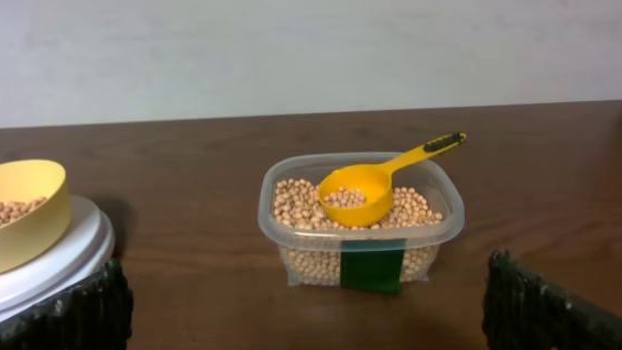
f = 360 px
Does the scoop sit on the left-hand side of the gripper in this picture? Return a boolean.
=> False
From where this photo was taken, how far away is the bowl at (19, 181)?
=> Approx. 33.2cm.
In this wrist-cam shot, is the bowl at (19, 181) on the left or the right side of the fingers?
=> Left.
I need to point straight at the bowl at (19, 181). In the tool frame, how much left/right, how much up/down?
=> Left by 26.5cm, then down by 7.7cm.
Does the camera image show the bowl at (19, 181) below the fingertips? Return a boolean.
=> False.
